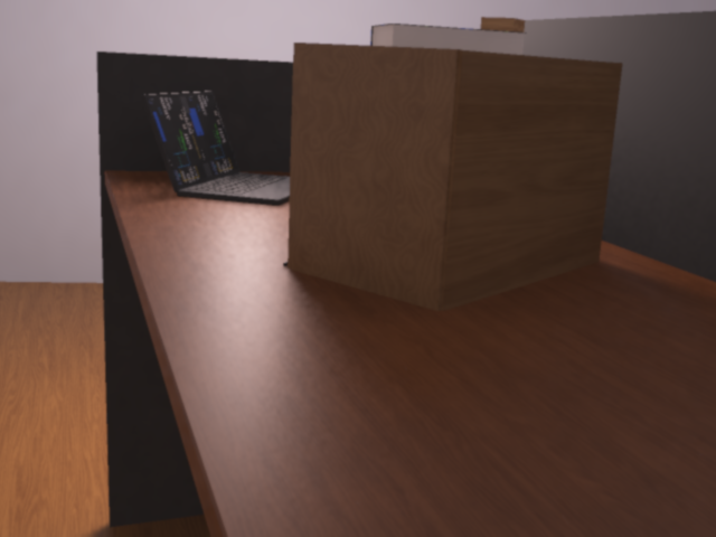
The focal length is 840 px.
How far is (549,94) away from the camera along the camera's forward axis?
3.383ft

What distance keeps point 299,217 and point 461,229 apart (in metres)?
0.23

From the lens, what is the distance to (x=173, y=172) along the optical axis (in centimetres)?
160.5

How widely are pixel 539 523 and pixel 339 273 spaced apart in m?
0.57

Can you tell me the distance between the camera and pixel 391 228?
0.98 m

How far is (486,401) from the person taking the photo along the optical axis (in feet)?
2.29

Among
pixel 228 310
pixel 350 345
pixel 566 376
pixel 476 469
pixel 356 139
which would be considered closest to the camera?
pixel 476 469

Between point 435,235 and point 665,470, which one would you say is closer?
point 665,470

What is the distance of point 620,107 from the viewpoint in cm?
171.0

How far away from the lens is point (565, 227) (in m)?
1.13

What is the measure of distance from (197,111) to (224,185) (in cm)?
19.1

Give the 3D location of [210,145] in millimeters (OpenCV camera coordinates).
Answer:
(-310, -259, 1783)

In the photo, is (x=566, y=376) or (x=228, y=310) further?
(x=228, y=310)

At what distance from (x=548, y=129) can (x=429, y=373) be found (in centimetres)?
43.3

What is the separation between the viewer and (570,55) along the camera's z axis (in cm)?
187.8

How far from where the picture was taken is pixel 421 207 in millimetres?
941

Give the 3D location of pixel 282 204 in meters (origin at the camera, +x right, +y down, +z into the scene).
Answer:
(-0.141, -0.120, 1.577)

